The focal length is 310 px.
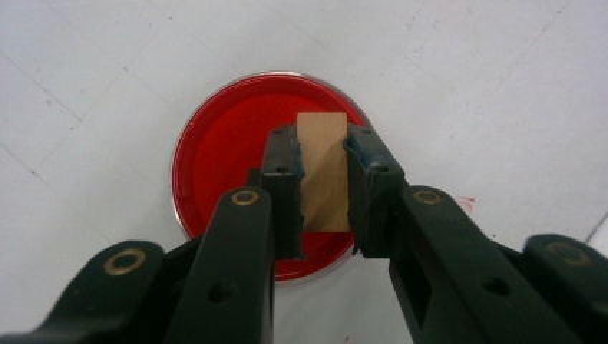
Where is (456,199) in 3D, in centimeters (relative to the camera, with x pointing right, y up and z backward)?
(6.0, -1.1, -12.2)

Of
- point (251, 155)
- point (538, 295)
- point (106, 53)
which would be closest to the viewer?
point (538, 295)

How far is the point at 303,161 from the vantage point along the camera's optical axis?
0.099 meters

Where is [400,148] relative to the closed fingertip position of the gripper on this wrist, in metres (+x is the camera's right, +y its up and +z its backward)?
(0.034, 0.005, -0.018)

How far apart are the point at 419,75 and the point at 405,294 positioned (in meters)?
0.090

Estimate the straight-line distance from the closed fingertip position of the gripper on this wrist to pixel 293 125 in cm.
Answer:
1.7

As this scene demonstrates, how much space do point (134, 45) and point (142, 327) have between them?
0.129 meters

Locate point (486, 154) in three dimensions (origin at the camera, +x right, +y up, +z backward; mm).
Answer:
(72, 7, -123)

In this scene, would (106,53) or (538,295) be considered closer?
(538,295)

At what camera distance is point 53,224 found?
0.131 metres

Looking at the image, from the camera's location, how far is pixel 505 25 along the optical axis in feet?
0.420

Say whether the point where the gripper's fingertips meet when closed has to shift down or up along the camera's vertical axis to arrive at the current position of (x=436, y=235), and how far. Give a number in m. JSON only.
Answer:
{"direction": "down", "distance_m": 0.018}

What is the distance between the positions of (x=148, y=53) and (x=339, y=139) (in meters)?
0.099

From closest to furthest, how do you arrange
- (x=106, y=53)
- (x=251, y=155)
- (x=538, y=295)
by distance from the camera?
(x=538, y=295), (x=251, y=155), (x=106, y=53)

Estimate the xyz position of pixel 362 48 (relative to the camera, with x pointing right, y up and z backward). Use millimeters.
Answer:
(24, 53, -131)

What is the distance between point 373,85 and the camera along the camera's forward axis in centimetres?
12.9

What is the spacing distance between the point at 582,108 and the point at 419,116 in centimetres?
6.4

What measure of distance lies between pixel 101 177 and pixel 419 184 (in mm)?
133

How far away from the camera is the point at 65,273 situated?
0.128 meters

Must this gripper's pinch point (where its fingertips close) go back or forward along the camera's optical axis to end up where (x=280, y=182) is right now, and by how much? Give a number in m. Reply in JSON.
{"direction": "back", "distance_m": 0.029}

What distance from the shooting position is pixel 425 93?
127 mm

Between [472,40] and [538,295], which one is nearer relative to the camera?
[538,295]

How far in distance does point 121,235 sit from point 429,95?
140 mm

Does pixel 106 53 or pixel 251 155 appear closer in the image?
pixel 251 155

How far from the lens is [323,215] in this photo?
10.0cm

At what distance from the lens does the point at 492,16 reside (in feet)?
0.423

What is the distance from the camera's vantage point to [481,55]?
12.7cm
